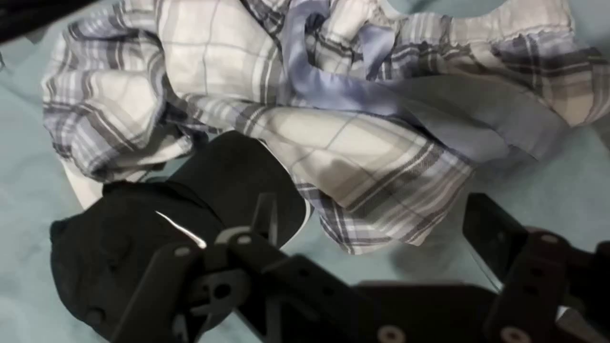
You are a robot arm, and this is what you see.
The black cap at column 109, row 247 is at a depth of 30.7 cm.
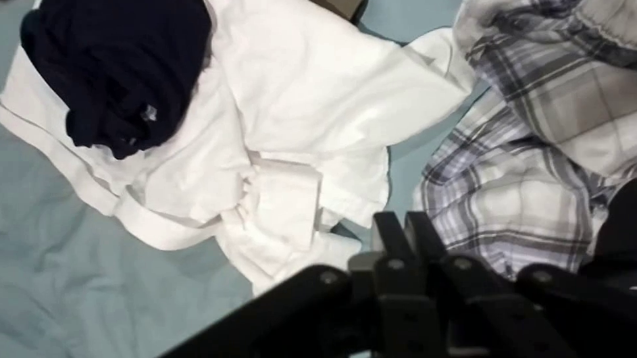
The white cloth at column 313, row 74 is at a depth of 48.1 cm.
